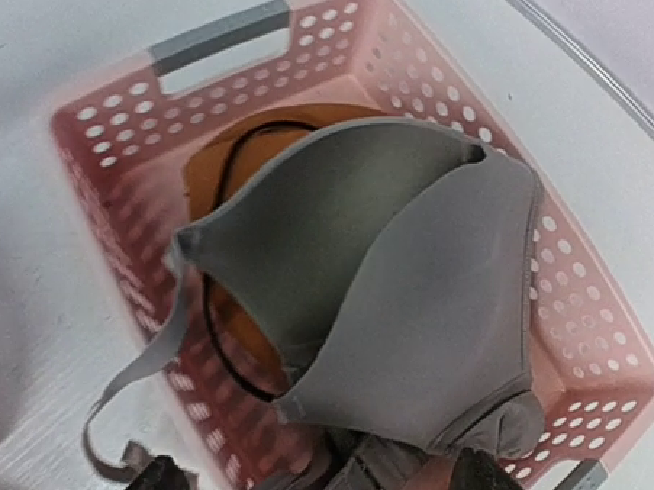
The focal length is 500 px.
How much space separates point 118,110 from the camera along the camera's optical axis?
234 mm

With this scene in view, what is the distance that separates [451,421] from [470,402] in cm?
1.3

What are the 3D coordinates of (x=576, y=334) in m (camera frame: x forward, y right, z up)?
(0.261, 0.144, -0.052)

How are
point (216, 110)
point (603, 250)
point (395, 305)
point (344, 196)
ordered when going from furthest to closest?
point (603, 250)
point (216, 110)
point (344, 196)
point (395, 305)

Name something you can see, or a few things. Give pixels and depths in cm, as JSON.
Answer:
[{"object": "basket", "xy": [586, 316], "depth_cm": 25.0}]

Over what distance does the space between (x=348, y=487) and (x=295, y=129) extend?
179 mm

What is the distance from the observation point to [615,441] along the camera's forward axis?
203mm

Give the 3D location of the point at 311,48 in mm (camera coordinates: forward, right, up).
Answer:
(286, -9, 119)

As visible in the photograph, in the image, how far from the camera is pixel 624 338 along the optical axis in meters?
0.230

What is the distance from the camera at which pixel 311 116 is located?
26.4cm

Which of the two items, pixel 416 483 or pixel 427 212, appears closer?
pixel 427 212

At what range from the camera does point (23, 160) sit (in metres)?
0.278

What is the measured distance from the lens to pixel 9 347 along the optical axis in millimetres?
243

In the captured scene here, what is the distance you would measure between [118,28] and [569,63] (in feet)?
1.238

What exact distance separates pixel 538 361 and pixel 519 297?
8.6 centimetres

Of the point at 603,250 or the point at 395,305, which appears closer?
the point at 395,305

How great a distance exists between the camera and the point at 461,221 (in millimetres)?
217

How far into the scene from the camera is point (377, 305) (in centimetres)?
19.9
